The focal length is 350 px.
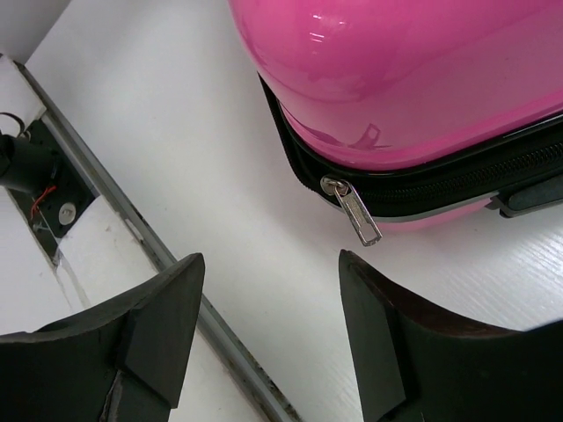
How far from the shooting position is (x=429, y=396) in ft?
0.201

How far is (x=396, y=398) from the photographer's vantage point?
0.250ft

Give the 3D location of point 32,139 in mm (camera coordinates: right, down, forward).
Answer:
(-365, -108, 500)

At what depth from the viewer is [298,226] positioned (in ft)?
1.030

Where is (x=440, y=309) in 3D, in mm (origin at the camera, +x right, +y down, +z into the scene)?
(39, 24, 85)

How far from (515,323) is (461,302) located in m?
0.035

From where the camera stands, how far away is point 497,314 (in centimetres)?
24.0

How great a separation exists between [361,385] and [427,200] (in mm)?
98

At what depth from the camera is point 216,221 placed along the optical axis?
35.0cm

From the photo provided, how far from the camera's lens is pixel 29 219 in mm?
476

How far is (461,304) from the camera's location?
0.250 meters

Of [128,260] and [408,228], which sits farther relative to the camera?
[128,260]

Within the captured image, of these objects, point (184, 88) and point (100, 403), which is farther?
point (184, 88)

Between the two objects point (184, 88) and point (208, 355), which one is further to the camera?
point (184, 88)

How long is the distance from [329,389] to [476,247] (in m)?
0.156

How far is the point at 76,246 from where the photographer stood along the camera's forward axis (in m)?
0.421

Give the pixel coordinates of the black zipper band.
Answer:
[457,180]

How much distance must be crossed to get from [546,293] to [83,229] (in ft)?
1.527
